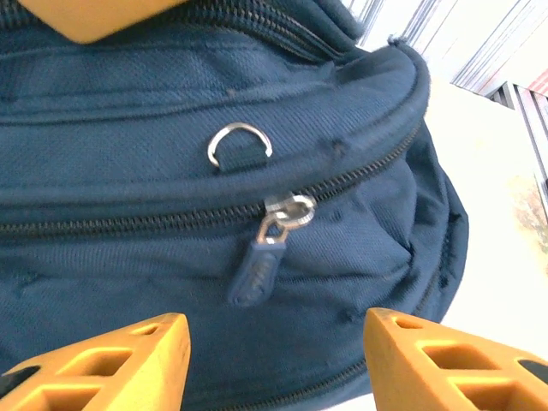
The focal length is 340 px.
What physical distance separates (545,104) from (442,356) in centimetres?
63.3

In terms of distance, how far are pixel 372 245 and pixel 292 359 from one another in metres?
0.046

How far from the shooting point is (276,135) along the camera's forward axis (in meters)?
0.072

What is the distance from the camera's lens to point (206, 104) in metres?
0.072

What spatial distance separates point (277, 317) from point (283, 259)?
2.4 cm

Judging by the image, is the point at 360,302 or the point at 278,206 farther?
the point at 360,302

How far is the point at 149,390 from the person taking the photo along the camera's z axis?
0.067 meters

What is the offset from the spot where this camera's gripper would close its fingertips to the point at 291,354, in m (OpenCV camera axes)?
(0.006, 0.016, 0.016)

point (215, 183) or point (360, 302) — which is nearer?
point (215, 183)

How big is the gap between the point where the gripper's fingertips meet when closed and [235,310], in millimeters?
15

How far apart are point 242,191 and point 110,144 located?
31 mm

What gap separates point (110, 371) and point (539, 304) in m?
0.356

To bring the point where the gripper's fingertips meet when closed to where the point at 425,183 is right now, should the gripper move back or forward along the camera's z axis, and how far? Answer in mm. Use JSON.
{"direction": "forward", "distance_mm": 54}

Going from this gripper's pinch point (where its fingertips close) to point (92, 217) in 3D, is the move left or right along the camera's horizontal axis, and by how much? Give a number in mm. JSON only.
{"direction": "left", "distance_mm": 42}

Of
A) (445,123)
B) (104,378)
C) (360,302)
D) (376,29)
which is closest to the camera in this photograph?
(104,378)

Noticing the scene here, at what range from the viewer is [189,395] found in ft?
0.379

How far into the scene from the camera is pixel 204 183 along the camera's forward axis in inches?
2.85

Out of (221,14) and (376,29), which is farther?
(376,29)

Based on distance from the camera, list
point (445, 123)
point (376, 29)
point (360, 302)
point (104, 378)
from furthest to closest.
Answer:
point (376, 29), point (445, 123), point (360, 302), point (104, 378)

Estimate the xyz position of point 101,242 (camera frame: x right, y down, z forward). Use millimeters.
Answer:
(-43, 10, 84)

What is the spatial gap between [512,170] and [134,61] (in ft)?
1.511

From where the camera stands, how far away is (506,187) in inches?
14.94

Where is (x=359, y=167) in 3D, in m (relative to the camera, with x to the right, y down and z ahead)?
(0.021, -0.009, 0.079)

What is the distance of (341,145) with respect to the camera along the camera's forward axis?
73 millimetres

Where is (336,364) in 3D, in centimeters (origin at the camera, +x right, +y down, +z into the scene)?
(2.2, 5.4, 11.1)

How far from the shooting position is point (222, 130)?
0.071 metres

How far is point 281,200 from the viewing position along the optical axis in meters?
0.078
